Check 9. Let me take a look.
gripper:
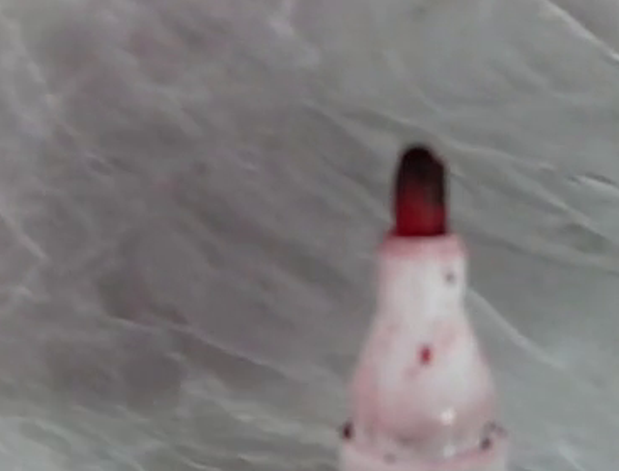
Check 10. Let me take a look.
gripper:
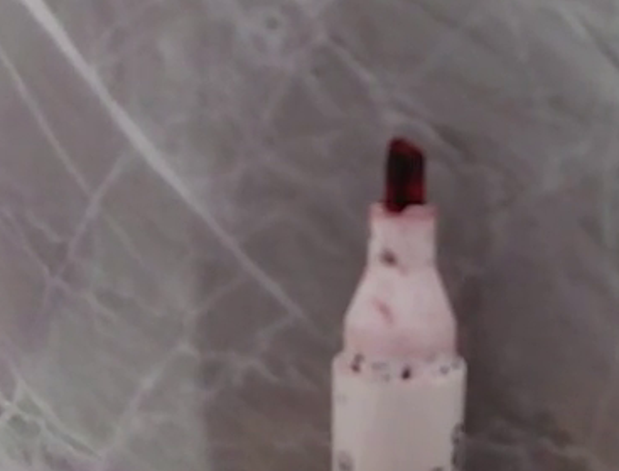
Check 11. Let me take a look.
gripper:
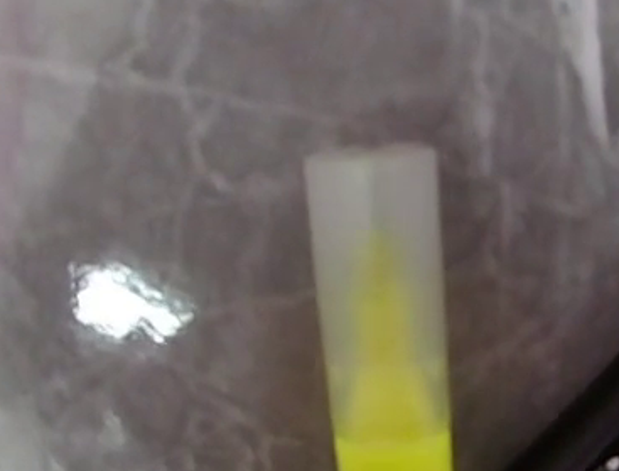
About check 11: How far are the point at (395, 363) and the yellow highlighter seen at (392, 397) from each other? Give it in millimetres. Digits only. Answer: 4
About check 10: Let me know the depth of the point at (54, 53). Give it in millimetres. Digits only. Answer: 96
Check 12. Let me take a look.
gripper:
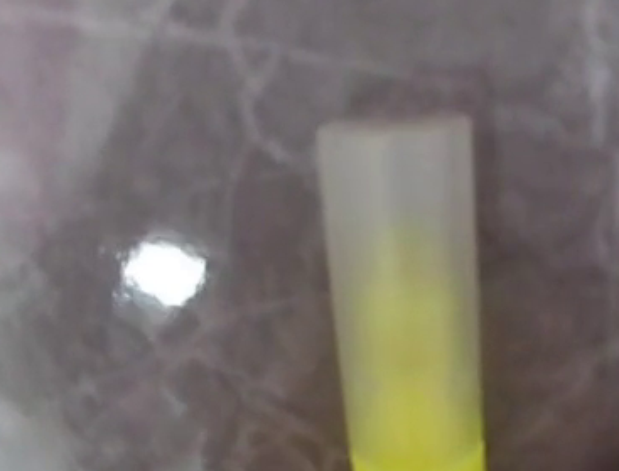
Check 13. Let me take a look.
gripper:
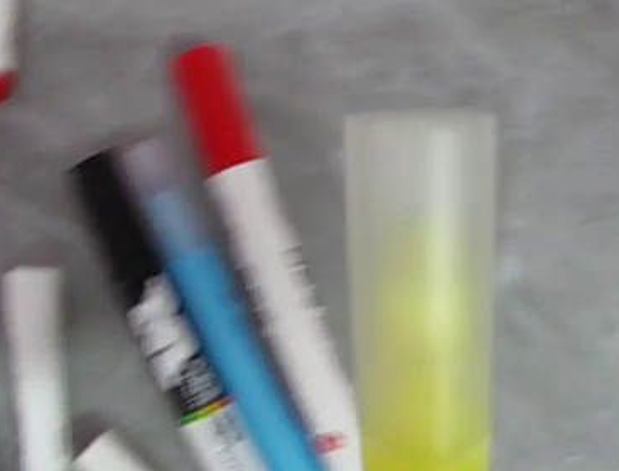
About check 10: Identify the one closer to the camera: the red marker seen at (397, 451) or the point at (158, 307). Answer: red marker seen at (397, 451)
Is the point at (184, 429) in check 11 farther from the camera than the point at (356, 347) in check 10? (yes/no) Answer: yes
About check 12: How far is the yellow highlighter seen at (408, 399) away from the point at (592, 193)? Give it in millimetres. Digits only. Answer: 30
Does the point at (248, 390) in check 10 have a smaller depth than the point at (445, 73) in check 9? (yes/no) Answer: yes
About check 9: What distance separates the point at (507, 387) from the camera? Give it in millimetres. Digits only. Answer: 159
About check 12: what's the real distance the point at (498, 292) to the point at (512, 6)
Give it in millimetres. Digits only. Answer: 32
